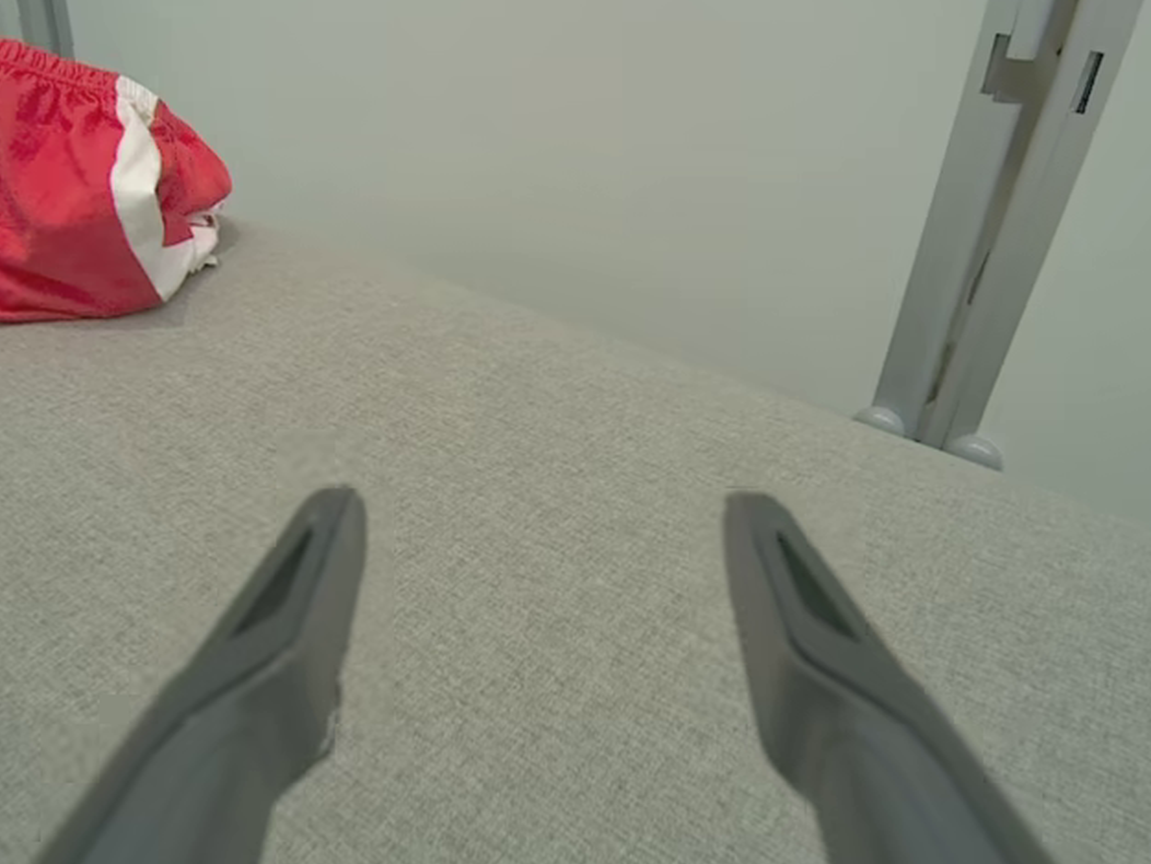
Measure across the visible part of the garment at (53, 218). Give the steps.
Physical span ≈ 13.1 cm
Edge pixels: (11, 321), (115, 73)
Span in the image = √((115 - 11)² + (321 - 73)²) = 269 px
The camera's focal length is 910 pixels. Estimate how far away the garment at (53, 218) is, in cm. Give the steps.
Depth = focal length · physical span / span in the image = 910 · 13.1 / 269 = 44.3 cm
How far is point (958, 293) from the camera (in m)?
0.634
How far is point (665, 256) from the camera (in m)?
0.745
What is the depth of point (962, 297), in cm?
63.7
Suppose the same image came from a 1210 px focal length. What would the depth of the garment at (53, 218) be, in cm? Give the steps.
Depth = focal length · physical span / span in the image = 1210 · 13.1 / 269 = 58.9 cm
